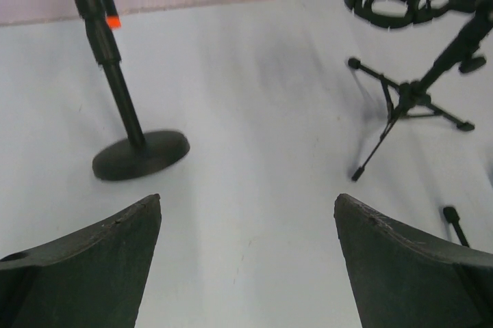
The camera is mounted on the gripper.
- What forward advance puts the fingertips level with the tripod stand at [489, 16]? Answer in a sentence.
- In the pointing direction, the distance still to close between the jaws and the tripod stand at [489, 16] is 17.2 centimetres.
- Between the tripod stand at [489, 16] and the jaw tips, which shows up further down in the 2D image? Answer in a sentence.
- In the 2D image, the jaw tips appear further down.
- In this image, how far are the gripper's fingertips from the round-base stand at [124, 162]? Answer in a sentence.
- The gap from the gripper tips to the round-base stand at [124, 162] is around 20.6 centimetres.
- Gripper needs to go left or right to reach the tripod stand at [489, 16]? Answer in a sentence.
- To bring the tool in line with the tripod stand at [489, 16], nudge it right.
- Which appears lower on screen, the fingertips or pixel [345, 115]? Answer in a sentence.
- In the photo, the fingertips appear lower than pixel [345, 115].
